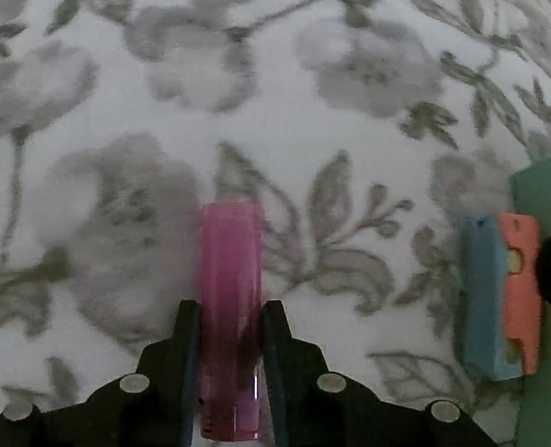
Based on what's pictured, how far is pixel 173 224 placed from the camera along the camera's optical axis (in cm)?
12.6

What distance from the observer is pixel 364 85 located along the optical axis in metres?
0.156

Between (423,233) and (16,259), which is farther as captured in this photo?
(423,233)

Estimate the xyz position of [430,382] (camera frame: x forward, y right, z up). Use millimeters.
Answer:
(136, 65, -64)

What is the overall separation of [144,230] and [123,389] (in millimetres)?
62

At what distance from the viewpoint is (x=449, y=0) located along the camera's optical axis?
182mm

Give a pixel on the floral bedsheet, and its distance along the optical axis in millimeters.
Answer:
(105,71), 132 millimeters

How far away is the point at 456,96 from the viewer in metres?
0.168

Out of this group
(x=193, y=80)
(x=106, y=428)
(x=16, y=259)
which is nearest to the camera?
(x=106, y=428)

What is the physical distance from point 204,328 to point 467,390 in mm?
117

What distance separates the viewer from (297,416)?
0.249ft

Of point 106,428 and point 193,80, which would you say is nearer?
point 106,428

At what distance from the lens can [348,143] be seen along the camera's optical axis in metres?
0.148

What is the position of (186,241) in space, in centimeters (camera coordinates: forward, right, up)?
(12.6, -3.0, -0.6)

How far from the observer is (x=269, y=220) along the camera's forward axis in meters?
0.134

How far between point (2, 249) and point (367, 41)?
0.179 m

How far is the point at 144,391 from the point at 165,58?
12.4 cm

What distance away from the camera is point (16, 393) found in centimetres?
10.1
